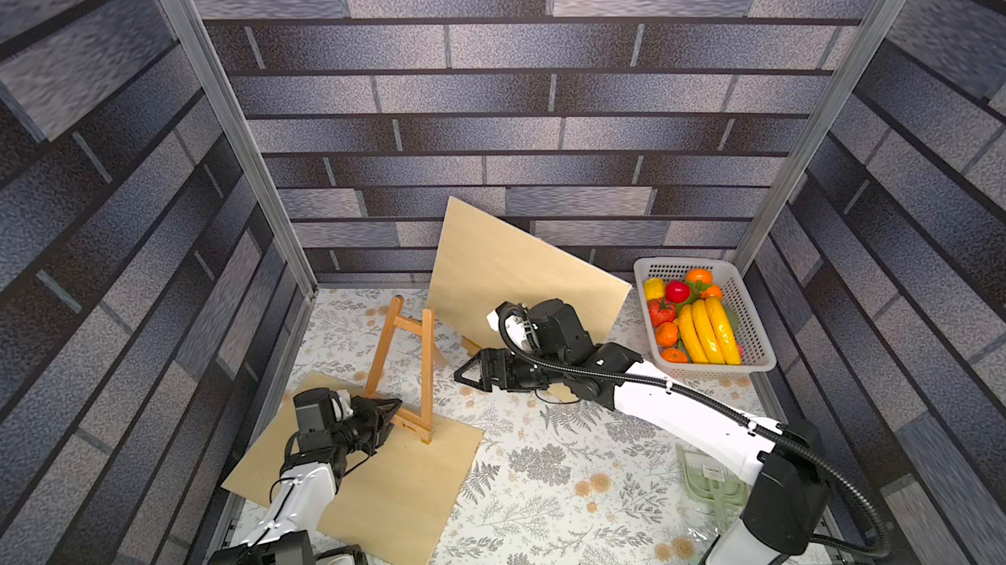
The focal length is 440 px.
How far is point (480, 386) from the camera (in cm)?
67.3
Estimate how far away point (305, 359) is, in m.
1.08
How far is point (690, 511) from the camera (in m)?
0.85
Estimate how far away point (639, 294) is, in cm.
107.8
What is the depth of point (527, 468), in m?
0.90
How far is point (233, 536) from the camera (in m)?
0.82
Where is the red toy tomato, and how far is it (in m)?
(660, 314), 1.092 m
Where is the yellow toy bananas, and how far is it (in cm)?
(708, 336), 100.4 cm
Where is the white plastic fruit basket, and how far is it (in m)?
(699, 318), 1.027 m
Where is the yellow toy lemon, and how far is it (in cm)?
(653, 288), 113.7 cm
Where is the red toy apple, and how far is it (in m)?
(677, 291), 1.097 m
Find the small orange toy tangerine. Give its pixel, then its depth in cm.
(667, 333), 105.9 cm
